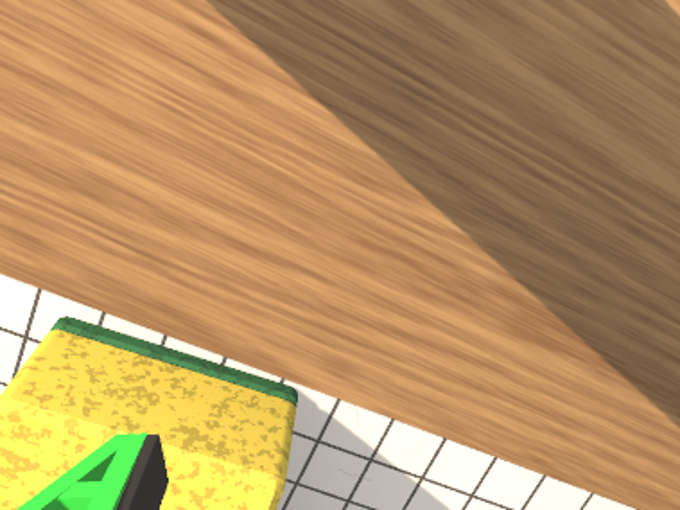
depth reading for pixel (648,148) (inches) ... 7.2
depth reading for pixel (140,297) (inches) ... 8.0
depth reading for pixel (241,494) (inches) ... 6.9
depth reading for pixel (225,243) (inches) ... 7.7
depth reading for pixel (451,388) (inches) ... 8.3
